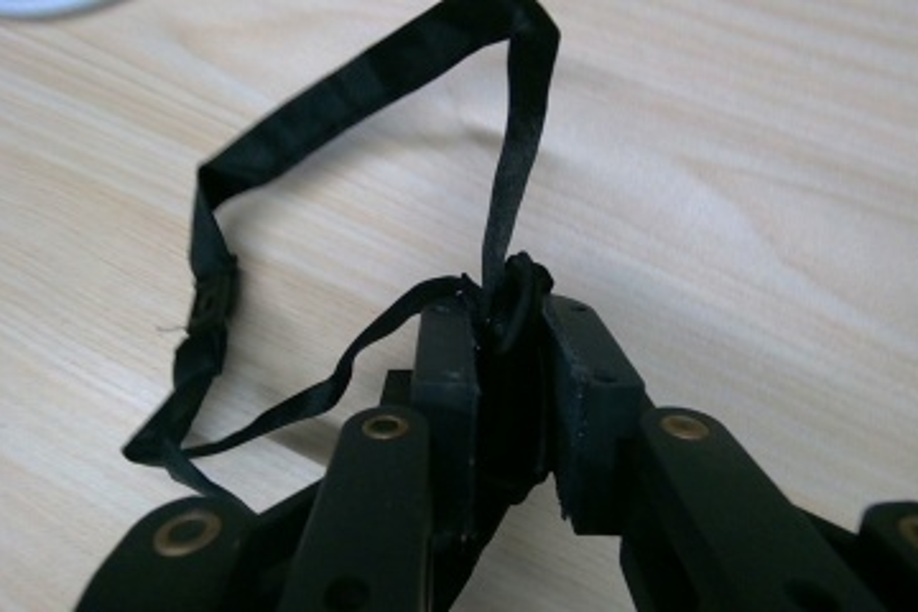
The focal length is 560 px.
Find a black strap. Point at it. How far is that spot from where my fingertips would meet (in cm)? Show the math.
Where the fingertips would meet: pixel (499, 338), depth ≈ 11.2 cm
Black strap: pixel (462, 26), depth ≈ 13.6 cm
Ahead = object depth - fingertip depth = 13.6 - 11.2 = 2.4 cm
Right of the fingertips ≈ -0.7 cm
Down from the fingertips ≈ -7.5 cm
Distance = √(ahead² + right² + down²) = √(2.4² + (-0.7)² + (-7.5)²) = 7.9 cm
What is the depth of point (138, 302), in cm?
15.7
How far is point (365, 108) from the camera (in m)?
0.155
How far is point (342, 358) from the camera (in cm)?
14.8
